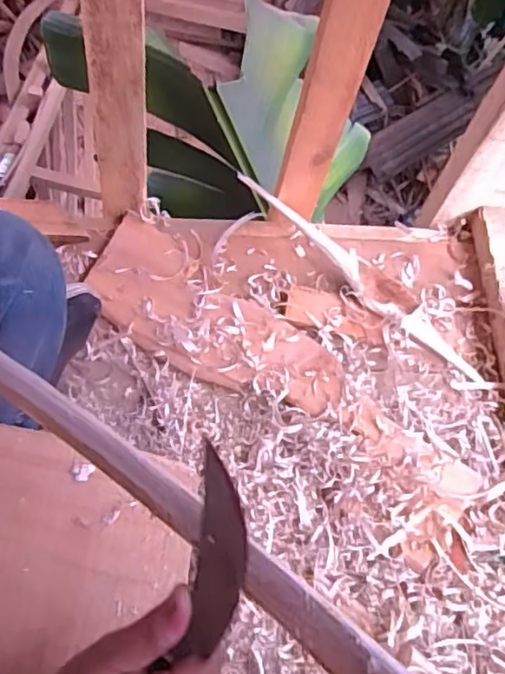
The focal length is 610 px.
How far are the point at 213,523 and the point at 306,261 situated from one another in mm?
498

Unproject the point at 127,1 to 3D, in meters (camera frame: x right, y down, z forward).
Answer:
(-0.103, -0.277, 0.493)

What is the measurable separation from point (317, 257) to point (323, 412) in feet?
0.668

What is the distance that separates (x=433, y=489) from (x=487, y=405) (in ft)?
0.410

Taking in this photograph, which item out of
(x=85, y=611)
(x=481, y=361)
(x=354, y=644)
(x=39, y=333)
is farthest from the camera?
(x=481, y=361)

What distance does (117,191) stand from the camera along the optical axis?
695 millimetres

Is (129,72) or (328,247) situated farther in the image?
(328,247)

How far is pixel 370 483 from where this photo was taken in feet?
1.913

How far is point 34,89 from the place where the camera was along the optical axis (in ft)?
6.855

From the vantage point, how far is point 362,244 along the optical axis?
2.473 ft

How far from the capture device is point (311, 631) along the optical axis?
0.254m

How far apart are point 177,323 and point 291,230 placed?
190mm

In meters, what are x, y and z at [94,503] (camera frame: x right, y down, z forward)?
(-0.105, 0.108, 0.399)

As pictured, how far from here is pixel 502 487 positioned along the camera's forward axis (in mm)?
598

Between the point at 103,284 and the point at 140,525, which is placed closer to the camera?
the point at 140,525

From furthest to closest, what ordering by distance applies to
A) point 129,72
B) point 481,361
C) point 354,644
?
point 481,361 → point 129,72 → point 354,644

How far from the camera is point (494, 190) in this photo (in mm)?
727

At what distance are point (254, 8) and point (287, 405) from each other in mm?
683

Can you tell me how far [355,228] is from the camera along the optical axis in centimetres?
76.1

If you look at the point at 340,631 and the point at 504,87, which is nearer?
the point at 340,631

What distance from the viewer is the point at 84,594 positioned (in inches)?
14.98

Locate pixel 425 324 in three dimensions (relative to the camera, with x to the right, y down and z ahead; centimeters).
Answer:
(18.7, -1.5, 68.8)

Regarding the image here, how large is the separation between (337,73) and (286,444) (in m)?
0.352
